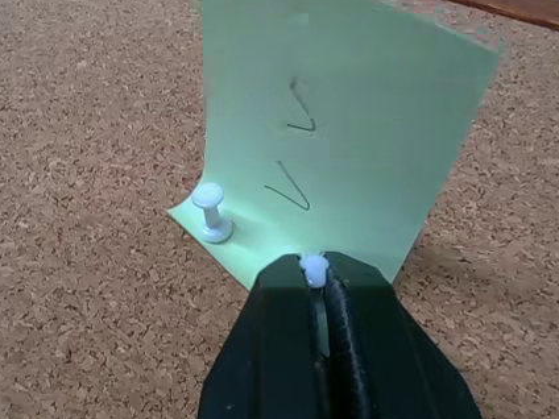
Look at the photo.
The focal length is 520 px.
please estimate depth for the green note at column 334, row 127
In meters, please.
0.09
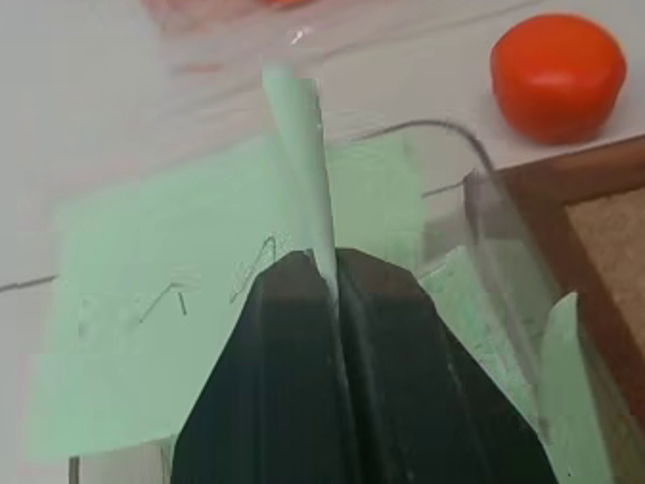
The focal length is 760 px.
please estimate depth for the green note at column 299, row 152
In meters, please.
0.12
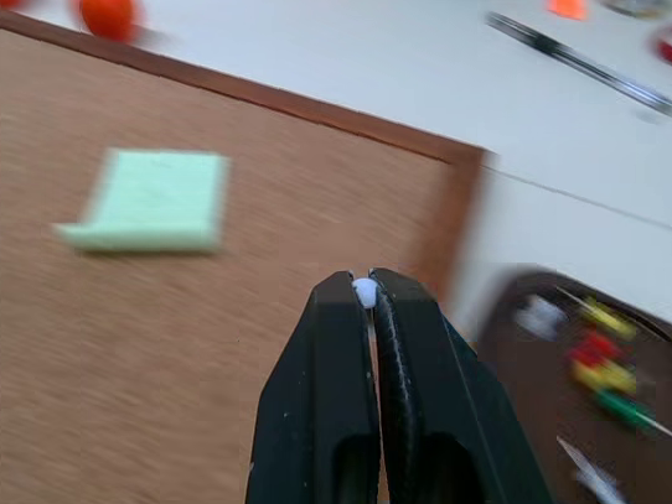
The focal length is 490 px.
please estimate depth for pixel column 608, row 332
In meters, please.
0.18
